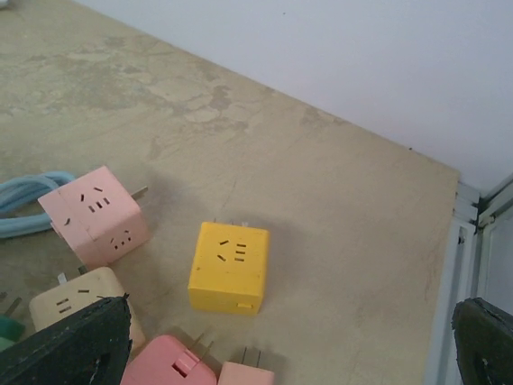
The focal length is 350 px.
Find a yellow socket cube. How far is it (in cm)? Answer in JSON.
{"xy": [227, 281], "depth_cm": 27.4}
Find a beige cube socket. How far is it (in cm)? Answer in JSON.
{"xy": [65, 299], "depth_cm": 24.7}
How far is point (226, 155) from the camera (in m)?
0.42
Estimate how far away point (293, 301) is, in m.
0.33
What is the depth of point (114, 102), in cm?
43.0
